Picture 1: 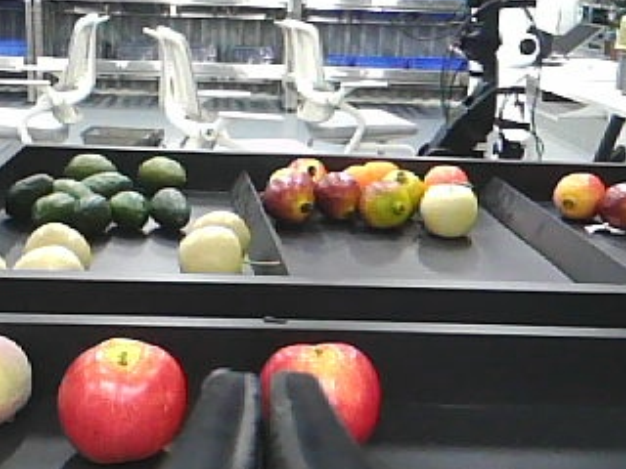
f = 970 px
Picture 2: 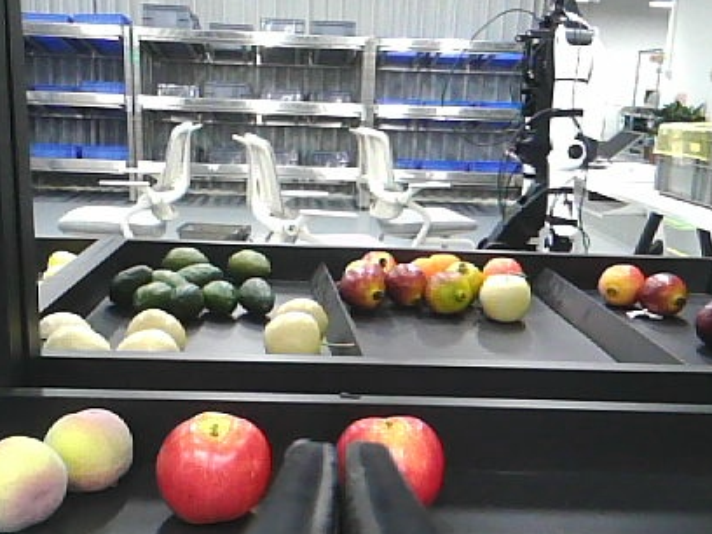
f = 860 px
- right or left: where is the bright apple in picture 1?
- left
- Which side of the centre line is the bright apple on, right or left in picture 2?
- left
